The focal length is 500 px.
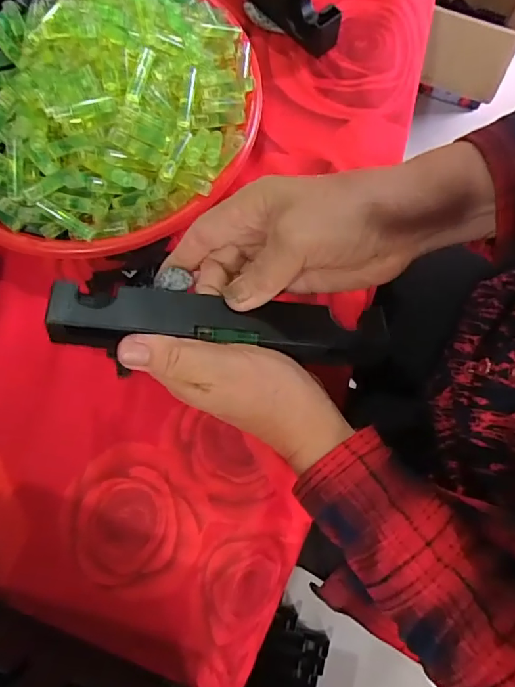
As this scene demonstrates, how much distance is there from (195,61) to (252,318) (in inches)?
7.96

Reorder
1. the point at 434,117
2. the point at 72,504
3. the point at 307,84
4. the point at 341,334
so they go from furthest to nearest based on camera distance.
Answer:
the point at 434,117 > the point at 307,84 > the point at 72,504 > the point at 341,334

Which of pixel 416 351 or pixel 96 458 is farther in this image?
pixel 416 351

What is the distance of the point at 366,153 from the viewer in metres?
0.404

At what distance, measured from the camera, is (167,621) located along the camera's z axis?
319mm

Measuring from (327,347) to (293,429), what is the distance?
5.2cm

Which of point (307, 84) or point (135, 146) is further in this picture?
point (307, 84)

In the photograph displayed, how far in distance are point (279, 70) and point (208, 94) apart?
0.092m

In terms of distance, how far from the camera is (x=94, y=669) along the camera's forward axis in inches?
11.41

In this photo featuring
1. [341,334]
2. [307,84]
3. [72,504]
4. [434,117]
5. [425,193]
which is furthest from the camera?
[434,117]

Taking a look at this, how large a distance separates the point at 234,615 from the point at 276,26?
45.0 cm

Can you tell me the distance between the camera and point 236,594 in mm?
322

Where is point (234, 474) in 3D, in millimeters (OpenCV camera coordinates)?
(-15, 89, 338)

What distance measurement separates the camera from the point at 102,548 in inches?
12.80

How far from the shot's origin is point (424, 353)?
1.461 feet

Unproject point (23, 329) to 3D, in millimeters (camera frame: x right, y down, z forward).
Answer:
(-170, -10, 360)

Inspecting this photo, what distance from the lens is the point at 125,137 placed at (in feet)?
1.101

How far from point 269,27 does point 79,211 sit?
0.229 metres

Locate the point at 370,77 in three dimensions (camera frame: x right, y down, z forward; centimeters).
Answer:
(9.3, -22.0, 41.1)

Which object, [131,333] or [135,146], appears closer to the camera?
[131,333]

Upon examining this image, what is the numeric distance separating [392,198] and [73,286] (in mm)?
178

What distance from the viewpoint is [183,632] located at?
0.318 m

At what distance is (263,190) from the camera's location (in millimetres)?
269
